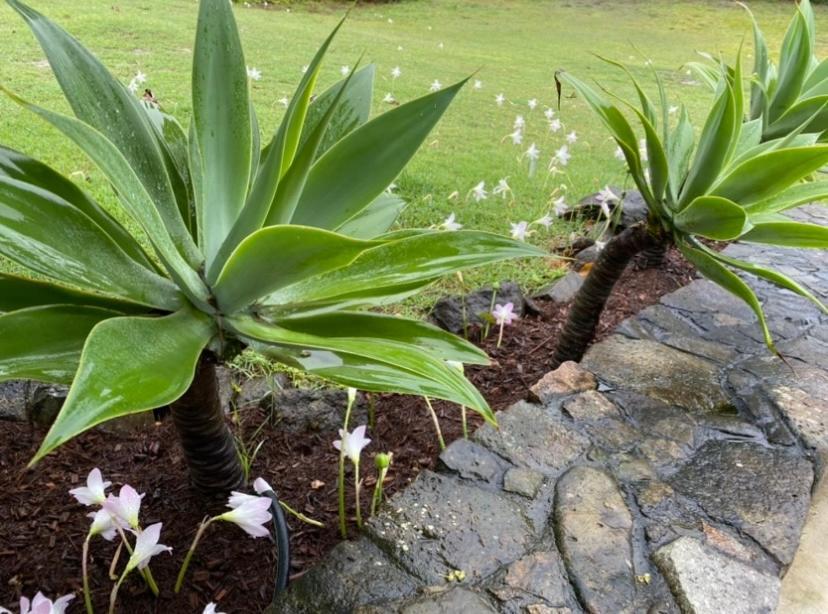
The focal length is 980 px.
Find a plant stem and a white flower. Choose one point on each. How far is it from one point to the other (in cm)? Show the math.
Plant stem: pixel (191, 553), depth ≈ 139.3 cm
White flower: pixel (250, 515), depth ≈ 132.2 cm
Offset in the image plane ≈ 11.8 cm
Depth offset = 139.3 − 132.2 = 7.1 cm
Total distance = √(offset in the image plane² + depth offset²) = √(11.8² + 7.1²) = 13.8 cm
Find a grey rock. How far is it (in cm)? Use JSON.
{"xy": [450, 529], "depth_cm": 155.3}
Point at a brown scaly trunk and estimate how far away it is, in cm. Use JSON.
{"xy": [600, 290], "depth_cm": 204.7}
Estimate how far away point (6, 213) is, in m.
1.12
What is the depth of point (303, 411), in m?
1.88
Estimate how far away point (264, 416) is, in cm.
188.9
